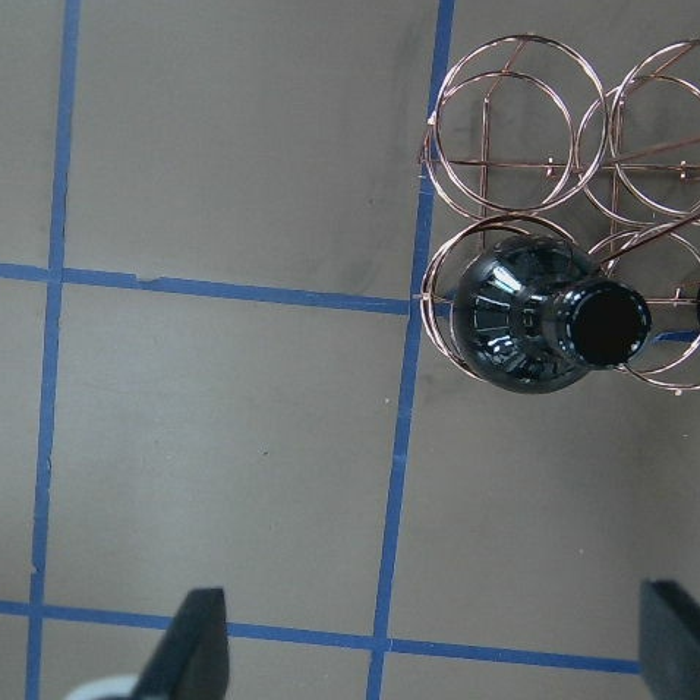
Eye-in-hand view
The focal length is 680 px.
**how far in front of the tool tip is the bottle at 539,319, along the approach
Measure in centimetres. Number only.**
9.4

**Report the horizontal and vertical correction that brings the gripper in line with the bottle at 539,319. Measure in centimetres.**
right by 4.7 and up by 6.1

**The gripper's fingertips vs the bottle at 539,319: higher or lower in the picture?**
lower

